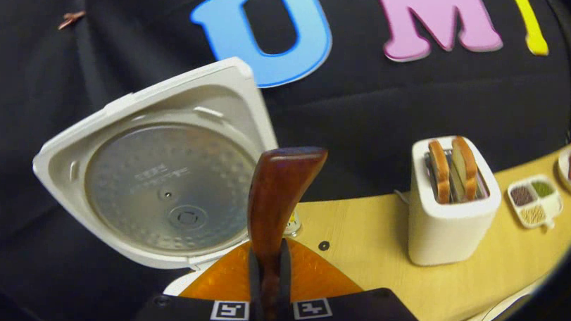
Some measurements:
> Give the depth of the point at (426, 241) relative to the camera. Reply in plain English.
265 mm.
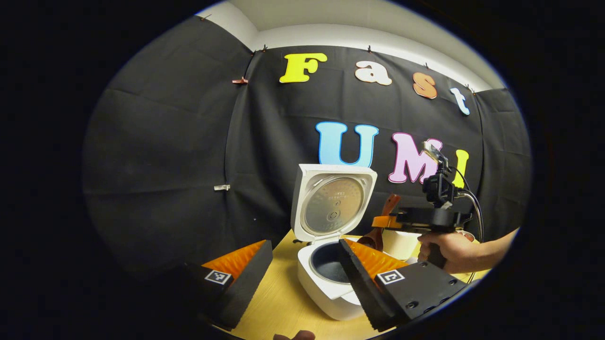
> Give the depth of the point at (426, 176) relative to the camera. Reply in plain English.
655 mm.
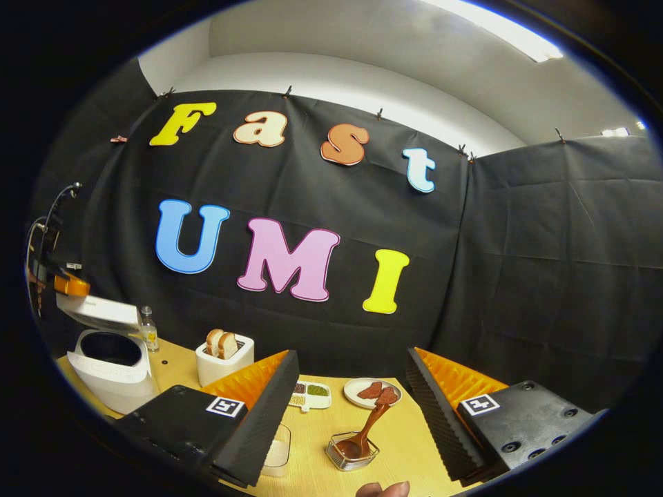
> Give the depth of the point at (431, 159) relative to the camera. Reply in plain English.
1018 mm.
